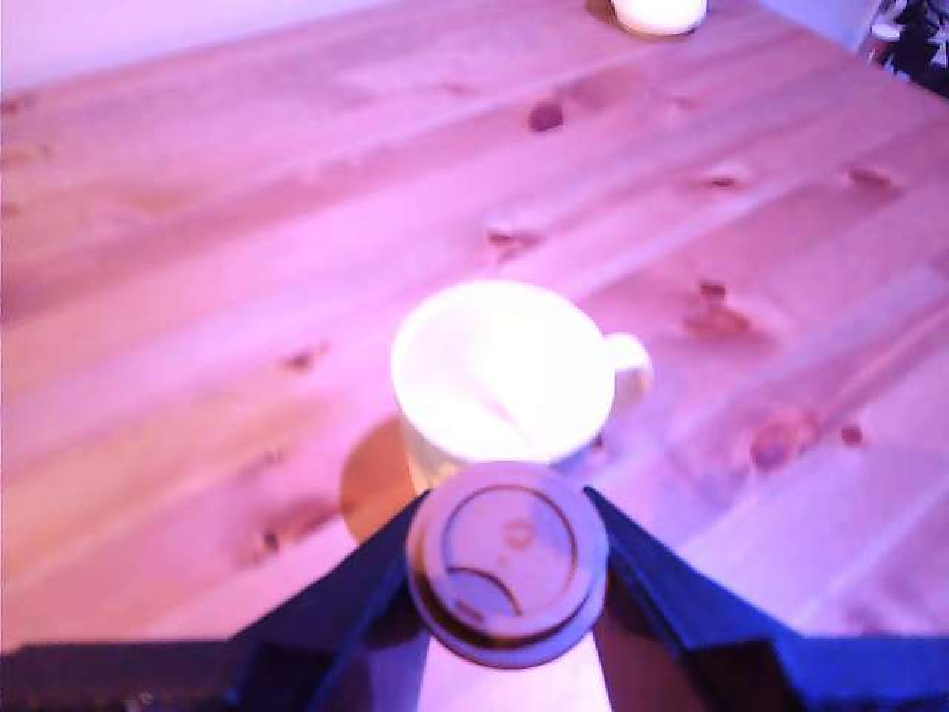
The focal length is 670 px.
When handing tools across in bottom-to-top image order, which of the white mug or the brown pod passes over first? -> The brown pod.
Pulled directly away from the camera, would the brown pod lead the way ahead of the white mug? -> No.
